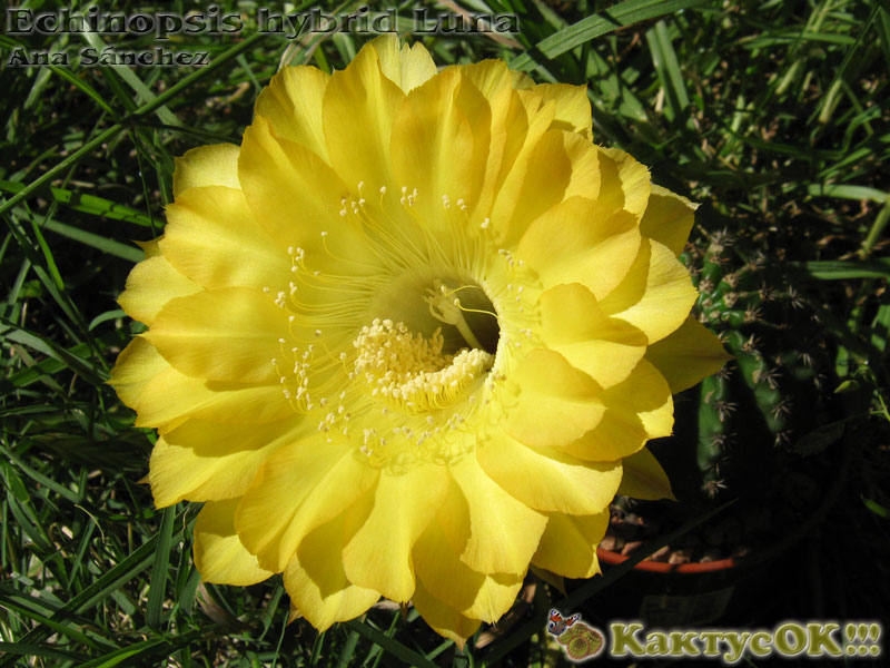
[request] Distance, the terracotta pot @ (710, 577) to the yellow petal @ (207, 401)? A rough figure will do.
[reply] Best guess: 146 mm.
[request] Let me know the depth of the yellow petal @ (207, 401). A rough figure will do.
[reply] 296 mm, roughly.
